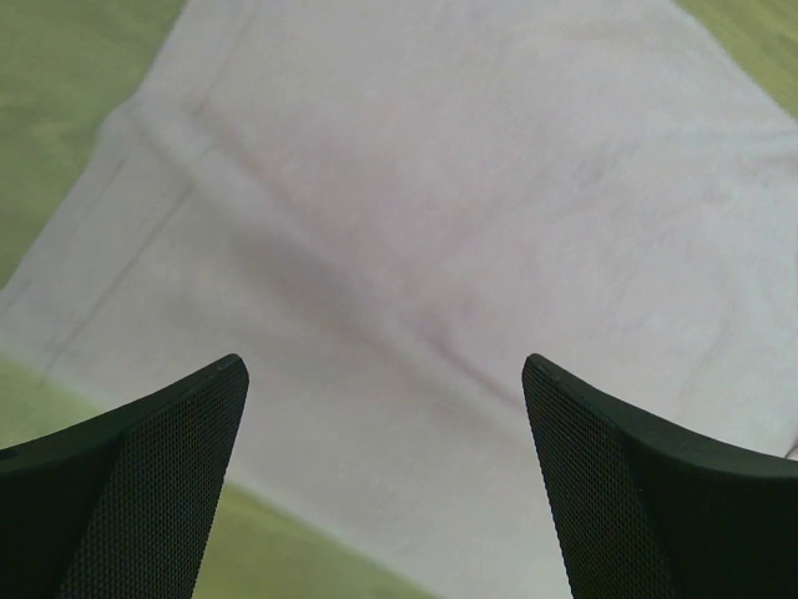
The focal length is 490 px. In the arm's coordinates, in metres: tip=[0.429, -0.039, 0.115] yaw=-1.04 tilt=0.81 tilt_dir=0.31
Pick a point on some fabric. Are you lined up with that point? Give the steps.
Fabric: pixel (383, 200)
Spot straight below the gripper: (346, 325)
Offset right in the picture ≈ 0.019 m
Offset up in the picture ≈ 0.062 m
Picture right, in the arm's axes = (cos(yaw), sin(yaw)) = (cos(-1.04), sin(-1.04)) = (0.506, -0.862)
Picture up, in the arm's axes = (-sin(yaw), cos(yaw)) = (0.862, 0.506)
Move = offset right * picture right + offset up * picture up = 0.019 * (0.506, -0.862) + 0.062 * (0.862, 0.506) = (0.063, 0.015) m
Target = tip + move = (0.429, -0.039) + (0.063, 0.015) = (0.492, -0.024) m
Length of the move = sqrt(0.063^2 + 0.015^2) = 0.065 m
Lined up (within 0.02 m)? 0.065 >= 0.02, so no
